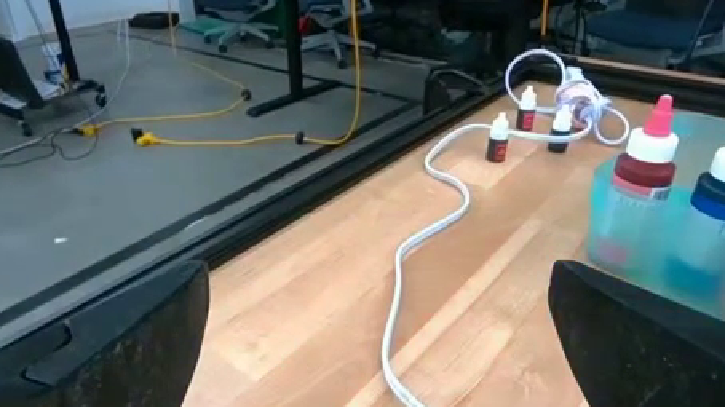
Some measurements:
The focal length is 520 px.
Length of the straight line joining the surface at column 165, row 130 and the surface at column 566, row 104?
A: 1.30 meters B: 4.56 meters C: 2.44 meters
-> C
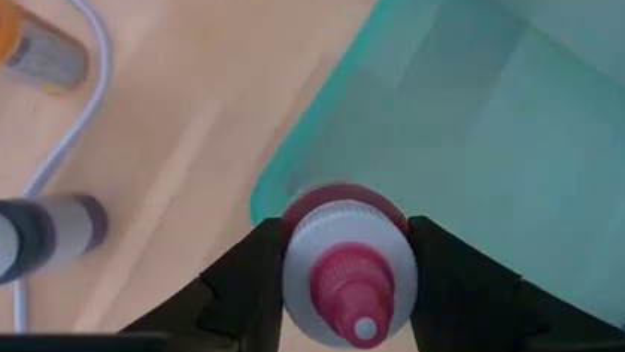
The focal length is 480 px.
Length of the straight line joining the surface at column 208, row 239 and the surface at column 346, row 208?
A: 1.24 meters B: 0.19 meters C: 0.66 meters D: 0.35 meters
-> B
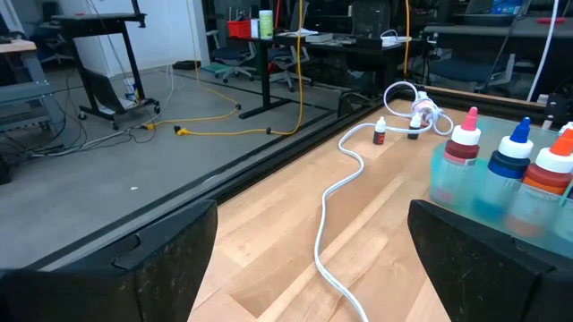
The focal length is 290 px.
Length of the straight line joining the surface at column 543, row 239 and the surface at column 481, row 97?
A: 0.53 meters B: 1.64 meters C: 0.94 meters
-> A
